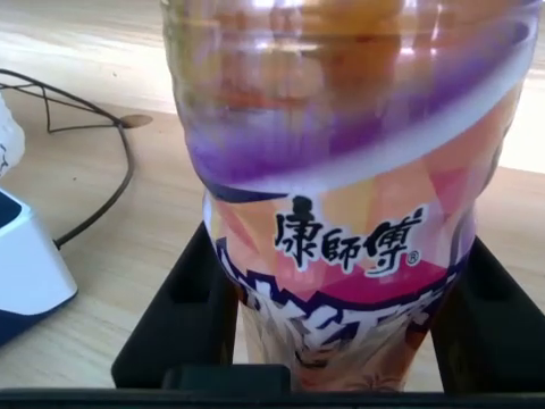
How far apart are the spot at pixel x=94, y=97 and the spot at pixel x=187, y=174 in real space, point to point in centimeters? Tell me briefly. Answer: It's about 22.3 cm.
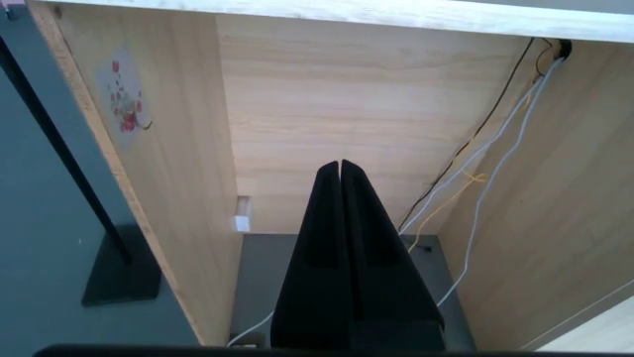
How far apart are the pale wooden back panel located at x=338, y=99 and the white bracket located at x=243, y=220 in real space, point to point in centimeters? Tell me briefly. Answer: It's about 42.2 cm.
